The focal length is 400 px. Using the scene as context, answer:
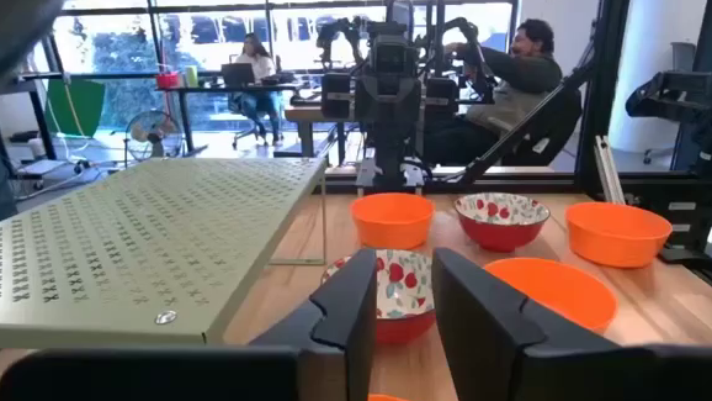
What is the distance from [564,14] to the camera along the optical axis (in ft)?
11.174

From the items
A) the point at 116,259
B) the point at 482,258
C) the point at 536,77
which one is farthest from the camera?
the point at 536,77

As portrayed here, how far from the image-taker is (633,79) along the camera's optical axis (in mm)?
3238

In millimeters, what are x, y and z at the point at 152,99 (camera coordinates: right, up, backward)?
(-2188, 1087, -4335)

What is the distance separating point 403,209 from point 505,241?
6.54 inches

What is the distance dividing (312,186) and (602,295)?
29.3 centimetres

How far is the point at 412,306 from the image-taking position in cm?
39.7

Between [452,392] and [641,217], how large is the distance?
0.385 meters

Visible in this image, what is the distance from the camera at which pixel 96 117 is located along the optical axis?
14.177 feet

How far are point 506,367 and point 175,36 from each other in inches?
187.61

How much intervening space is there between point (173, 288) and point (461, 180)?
1.993 feet

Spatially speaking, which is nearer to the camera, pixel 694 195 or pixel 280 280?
pixel 280 280

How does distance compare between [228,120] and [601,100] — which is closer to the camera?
[601,100]

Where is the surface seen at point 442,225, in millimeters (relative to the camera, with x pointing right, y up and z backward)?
(135, -38, -614)

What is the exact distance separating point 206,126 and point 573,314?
444.0 cm

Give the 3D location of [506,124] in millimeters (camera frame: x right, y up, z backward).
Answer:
(781, 395, -2031)

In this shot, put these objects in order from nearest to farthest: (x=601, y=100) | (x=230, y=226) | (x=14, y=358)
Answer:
(x=230, y=226)
(x=14, y=358)
(x=601, y=100)

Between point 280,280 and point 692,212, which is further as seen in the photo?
point 692,212

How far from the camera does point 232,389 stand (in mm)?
36

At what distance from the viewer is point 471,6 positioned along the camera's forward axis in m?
3.687

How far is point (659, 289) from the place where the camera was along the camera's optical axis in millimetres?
428

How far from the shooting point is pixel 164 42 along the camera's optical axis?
4135mm

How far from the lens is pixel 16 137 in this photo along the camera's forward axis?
3.774m
